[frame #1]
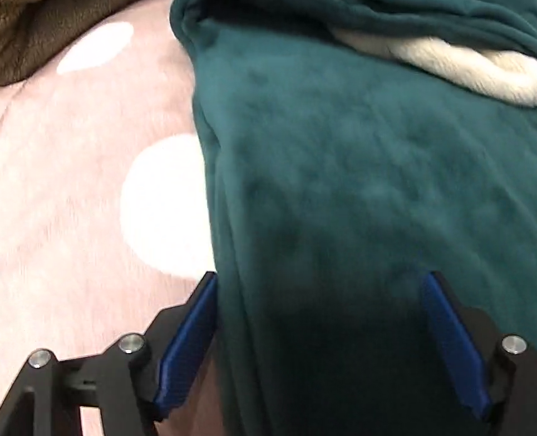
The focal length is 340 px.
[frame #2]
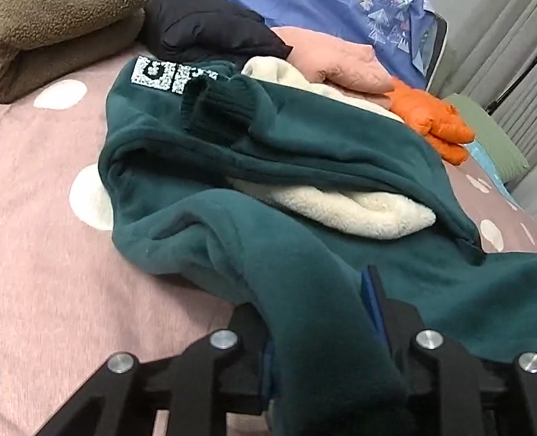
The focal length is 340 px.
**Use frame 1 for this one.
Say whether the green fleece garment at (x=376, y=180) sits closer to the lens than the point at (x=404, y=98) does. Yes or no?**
yes

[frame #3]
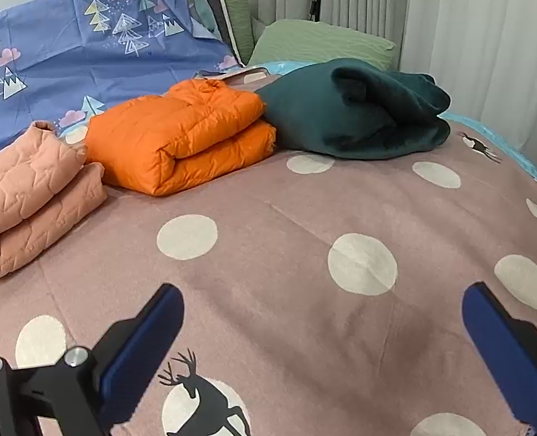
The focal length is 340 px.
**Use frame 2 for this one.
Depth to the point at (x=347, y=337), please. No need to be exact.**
It's 82mm away.

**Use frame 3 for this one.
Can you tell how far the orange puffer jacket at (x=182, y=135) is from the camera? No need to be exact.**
That's 422mm.

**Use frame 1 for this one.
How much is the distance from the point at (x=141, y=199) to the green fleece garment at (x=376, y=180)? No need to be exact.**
About 104mm apart.

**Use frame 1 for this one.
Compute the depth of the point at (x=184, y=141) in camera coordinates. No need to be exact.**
That's 154mm.

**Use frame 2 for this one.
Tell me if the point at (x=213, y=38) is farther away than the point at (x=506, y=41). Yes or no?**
no

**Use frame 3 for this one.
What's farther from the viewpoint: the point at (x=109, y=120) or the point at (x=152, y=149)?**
The point at (x=109, y=120) lies farther out.

